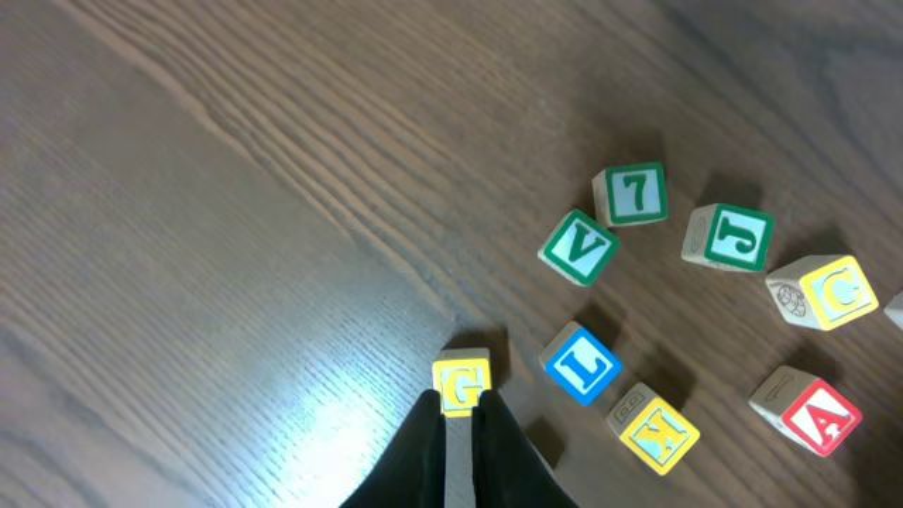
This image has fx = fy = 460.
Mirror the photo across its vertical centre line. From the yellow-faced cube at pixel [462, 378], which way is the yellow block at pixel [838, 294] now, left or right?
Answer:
left
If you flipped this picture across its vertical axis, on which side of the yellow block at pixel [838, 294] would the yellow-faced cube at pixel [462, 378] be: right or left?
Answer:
right
